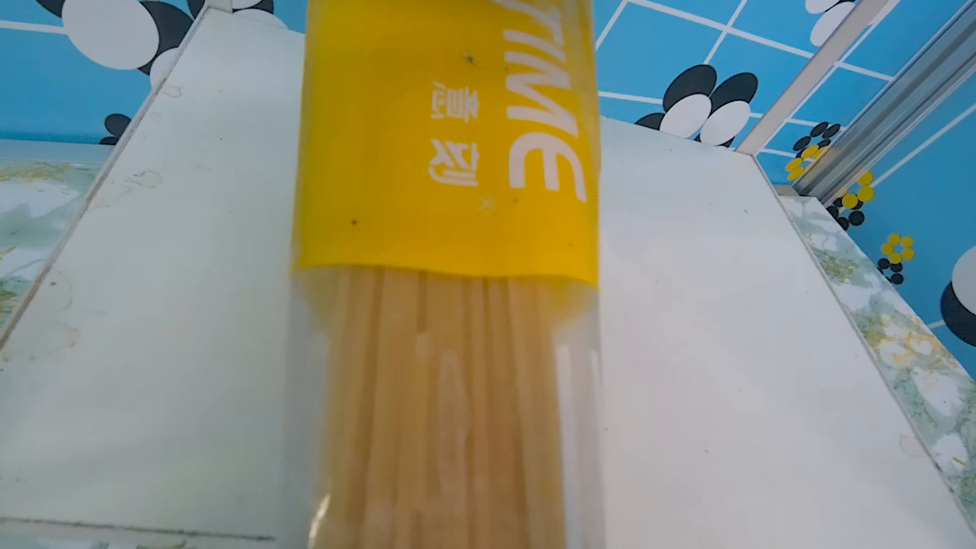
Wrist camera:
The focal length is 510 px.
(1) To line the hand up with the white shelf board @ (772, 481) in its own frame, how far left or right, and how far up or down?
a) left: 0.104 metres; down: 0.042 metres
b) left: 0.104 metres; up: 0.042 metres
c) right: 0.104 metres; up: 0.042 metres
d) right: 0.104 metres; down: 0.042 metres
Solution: d
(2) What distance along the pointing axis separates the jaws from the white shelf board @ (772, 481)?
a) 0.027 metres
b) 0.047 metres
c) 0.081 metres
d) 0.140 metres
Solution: b
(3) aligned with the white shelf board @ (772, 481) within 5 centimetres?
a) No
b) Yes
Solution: a
